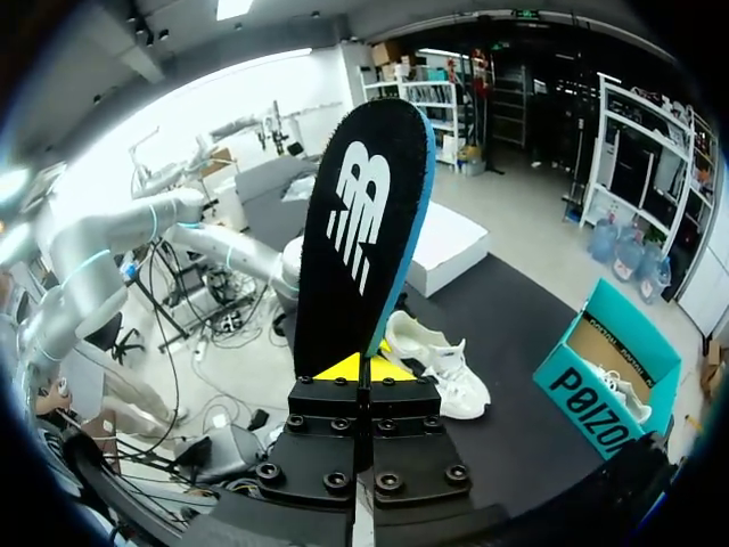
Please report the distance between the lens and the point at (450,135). I'd estimate 3283 millimeters.
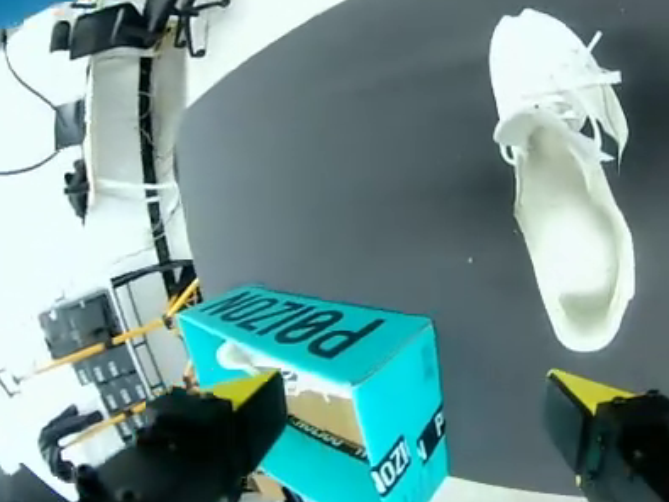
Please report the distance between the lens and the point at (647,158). I'd estimate 213 millimeters.
